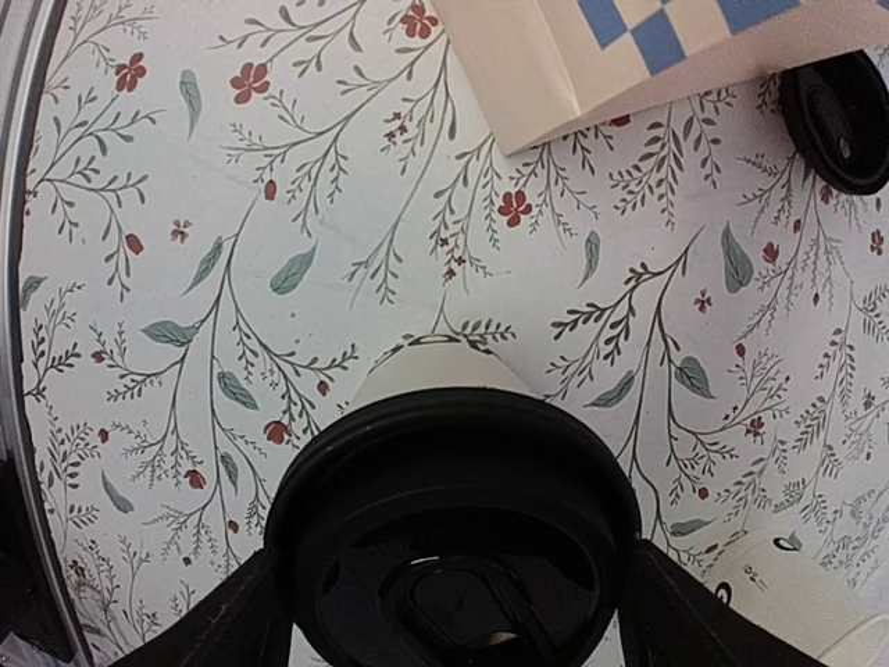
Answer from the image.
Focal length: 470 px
To bring the tool in line with the lidless white cup at pixel 764,577, nudge it right.
For the fingertips to be even with the lidless white cup at pixel 764,577, the arm must advance 62 millimetres.
The sideways and vertical offset from the gripper's axis to the black lid at pixel 454,527 is 0 millimetres to the right and 22 millimetres up.
In this camera frame, the fingers aim at the lidless white cup at pixel 764,577 once they move down.
